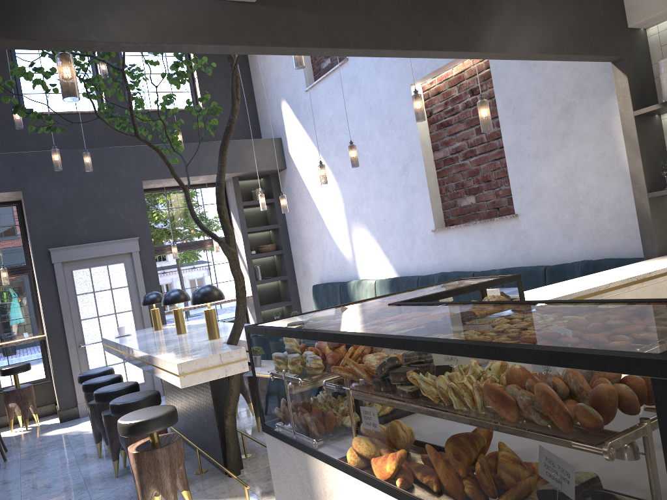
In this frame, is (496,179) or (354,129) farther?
(354,129)

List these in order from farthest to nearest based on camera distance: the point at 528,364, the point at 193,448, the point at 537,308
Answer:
the point at 193,448, the point at 537,308, the point at 528,364

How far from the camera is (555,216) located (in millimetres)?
4863

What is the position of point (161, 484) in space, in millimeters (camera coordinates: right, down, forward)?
(-1058, 1413, 3559)

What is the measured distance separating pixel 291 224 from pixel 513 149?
4804mm

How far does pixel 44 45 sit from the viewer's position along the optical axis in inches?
86.1

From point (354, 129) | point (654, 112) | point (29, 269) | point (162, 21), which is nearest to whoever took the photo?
point (162, 21)

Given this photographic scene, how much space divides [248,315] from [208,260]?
43.6 inches

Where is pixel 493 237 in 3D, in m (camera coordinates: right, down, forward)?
(1.53, -0.17, 5.52)

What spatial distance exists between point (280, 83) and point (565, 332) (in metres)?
8.34

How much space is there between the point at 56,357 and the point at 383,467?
6900mm

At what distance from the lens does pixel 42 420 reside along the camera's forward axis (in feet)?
25.2

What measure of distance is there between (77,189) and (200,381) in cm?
520

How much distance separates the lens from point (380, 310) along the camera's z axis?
219 cm

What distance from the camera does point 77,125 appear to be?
333 inches

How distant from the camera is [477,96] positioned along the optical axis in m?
5.63

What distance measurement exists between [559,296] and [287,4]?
1.88m

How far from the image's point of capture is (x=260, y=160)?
8.97 meters

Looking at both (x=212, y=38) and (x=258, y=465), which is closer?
(x=212, y=38)

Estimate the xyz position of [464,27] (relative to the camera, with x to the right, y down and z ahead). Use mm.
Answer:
(715, -1251, 3162)

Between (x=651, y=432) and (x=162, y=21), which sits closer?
(x=651, y=432)

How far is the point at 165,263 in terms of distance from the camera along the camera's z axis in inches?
351

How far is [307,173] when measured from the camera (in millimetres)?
8593
